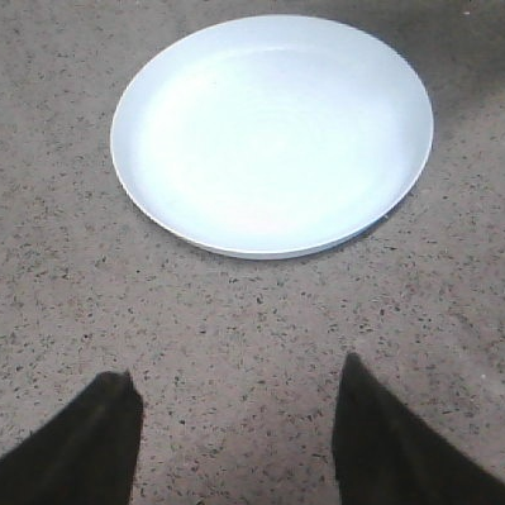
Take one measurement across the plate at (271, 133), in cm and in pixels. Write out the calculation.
Actual size ≈ 18.2 cm
Edges: (110, 137), (432, 137)
Size in pixels = 432 - 110 = 322 px
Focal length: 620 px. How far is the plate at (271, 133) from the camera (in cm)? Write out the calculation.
Distance = focal length × actual size / size in pixels = 620 × 18.2 / 322 = 35.0 cm
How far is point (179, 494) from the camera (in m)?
0.27
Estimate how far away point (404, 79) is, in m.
0.37
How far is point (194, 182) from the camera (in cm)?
35.9
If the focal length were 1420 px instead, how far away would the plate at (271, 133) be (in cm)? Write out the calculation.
Distance = focal length × actual size / size in pixels = 1420 × 18.2 / 322 = 80.3 cm
